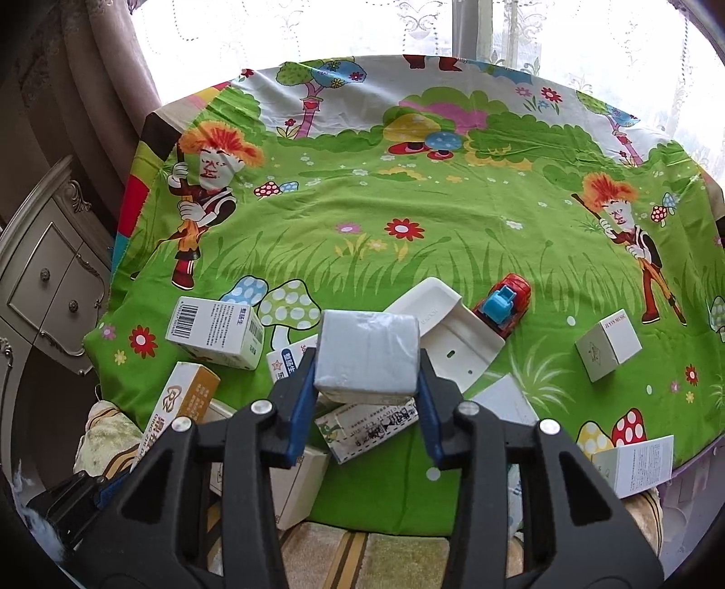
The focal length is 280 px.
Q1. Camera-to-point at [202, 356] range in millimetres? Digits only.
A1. 191

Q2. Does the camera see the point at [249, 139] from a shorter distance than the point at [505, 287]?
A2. nope

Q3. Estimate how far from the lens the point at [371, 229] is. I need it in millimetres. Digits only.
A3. 288

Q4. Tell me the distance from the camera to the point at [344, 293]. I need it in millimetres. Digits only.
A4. 243

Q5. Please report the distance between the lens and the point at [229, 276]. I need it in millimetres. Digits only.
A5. 262

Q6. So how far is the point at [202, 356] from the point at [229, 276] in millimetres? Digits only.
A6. 97

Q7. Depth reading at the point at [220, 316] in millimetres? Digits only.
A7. 184

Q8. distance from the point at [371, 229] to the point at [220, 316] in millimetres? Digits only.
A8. 173

